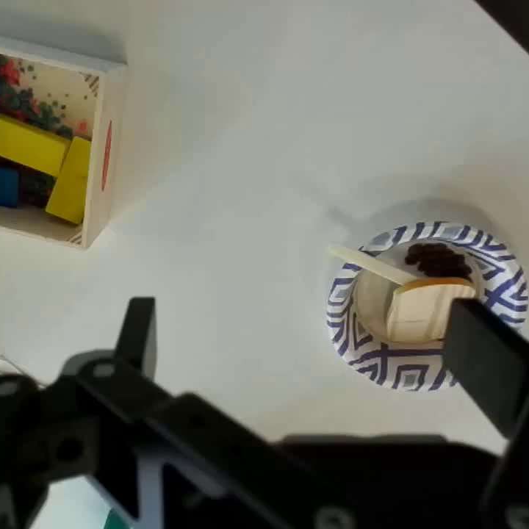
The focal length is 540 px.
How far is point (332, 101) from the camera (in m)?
0.402
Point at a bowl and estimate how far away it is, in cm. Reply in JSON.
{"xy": [403, 366], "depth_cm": 46.0}
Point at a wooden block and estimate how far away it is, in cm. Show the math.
Position in the image: (21, 142)
Edge pixels: (19, 162), (33, 126)
Size in the image = √((33 − 19)² + (162 − 126)²) = 39 px
Actual size ≈ 3.1 cm
Distance from the camera = focal length × actual size ÷ size in the image = 540 × 3.1 ÷ 39 = 42.9 cm
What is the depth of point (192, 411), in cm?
9.5
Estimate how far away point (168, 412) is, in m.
0.095
